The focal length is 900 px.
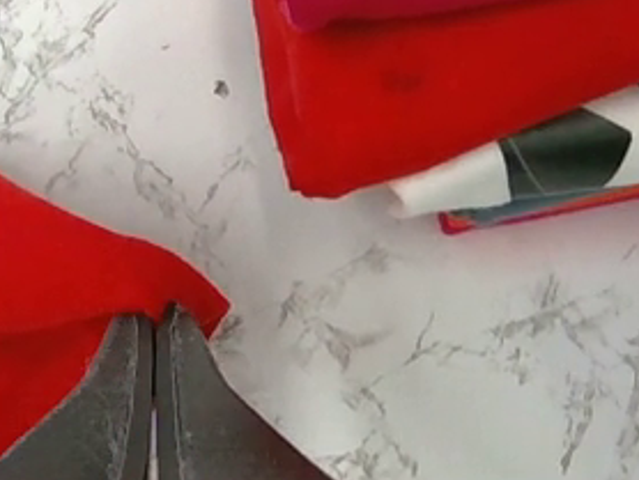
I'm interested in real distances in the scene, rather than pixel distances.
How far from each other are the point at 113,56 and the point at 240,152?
60 millimetres

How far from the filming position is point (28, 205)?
9.52 inches

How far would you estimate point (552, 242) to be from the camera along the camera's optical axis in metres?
0.271

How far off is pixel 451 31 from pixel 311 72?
0.099ft

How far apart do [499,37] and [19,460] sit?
132mm

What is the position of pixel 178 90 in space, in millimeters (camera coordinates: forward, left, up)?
(296, 47, 50)

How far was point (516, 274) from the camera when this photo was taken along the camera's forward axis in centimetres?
26.7

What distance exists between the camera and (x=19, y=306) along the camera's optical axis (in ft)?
0.703

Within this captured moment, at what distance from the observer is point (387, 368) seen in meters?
0.257

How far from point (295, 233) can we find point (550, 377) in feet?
0.266

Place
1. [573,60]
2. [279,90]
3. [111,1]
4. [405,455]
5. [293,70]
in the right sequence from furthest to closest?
1. [111,1]
2. [405,455]
3. [279,90]
4. [293,70]
5. [573,60]

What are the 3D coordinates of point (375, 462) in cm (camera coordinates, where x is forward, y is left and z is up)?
(24.7, -1.4, -5.9)

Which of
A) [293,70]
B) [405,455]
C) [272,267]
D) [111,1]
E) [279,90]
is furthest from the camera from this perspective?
[111,1]

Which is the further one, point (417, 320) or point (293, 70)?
point (417, 320)

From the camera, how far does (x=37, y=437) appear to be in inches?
3.54

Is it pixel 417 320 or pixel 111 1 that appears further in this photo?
pixel 111 1

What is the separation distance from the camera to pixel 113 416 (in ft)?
0.316

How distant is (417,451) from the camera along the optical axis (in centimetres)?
24.8

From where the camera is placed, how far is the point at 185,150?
286 mm

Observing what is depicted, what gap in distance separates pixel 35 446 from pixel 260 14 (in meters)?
0.191

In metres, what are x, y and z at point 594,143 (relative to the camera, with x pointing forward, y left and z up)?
(0.194, -0.055, 0.020)

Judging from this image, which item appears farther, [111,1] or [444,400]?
[111,1]

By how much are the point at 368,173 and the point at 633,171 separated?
0.055m
